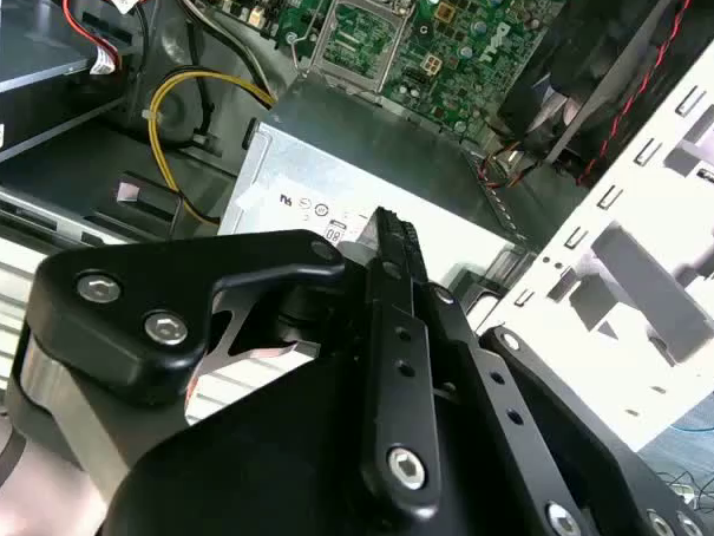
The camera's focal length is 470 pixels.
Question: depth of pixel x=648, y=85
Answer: roughly 182mm

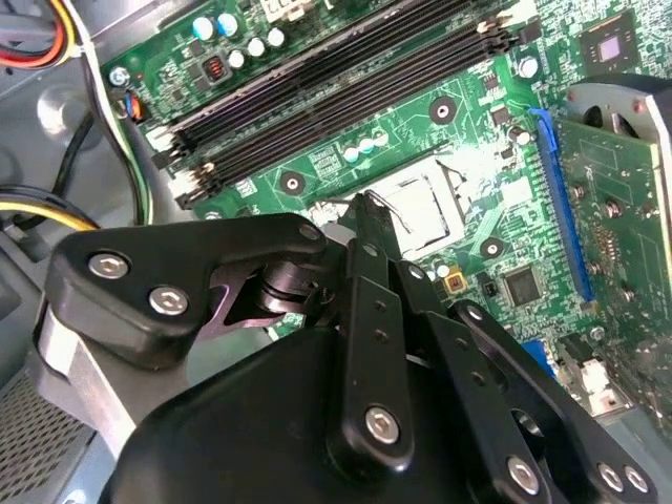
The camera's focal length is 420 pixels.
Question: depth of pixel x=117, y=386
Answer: roughly 66mm

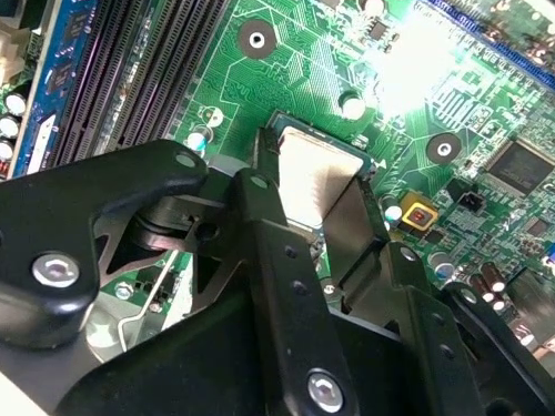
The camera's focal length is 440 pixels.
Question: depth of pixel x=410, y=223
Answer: roughly 163mm

